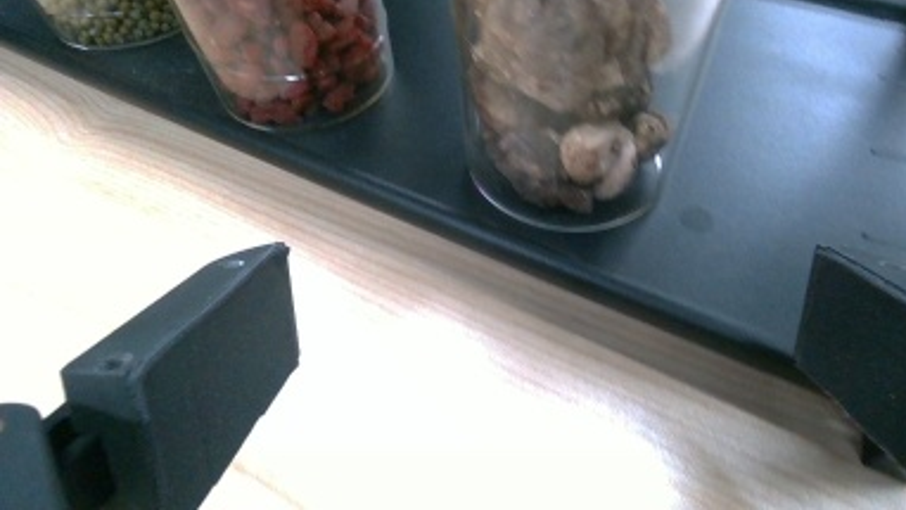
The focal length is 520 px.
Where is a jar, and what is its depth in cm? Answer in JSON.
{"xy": [589, 15], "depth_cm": 10.7}
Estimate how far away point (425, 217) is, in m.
0.151
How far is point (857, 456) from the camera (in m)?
0.118
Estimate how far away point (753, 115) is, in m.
0.179
